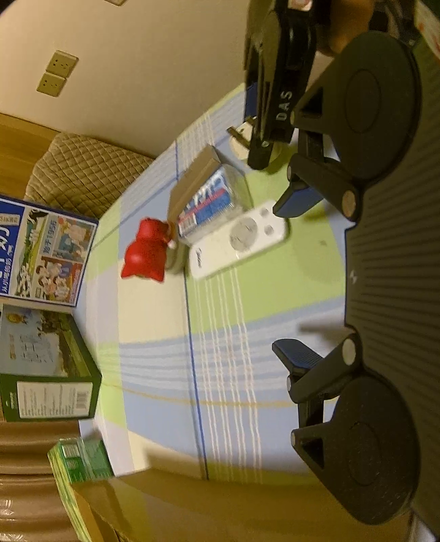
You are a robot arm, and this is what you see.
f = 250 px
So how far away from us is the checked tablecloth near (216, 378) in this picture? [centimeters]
23.7

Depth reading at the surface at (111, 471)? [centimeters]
35.5

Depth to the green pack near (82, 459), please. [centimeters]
33.1

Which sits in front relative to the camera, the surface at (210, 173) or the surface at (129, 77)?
surface at (210, 173)

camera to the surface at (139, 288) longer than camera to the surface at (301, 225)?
yep

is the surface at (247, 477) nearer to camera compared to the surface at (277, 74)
nope

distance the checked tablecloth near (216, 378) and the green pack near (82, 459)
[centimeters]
36.2

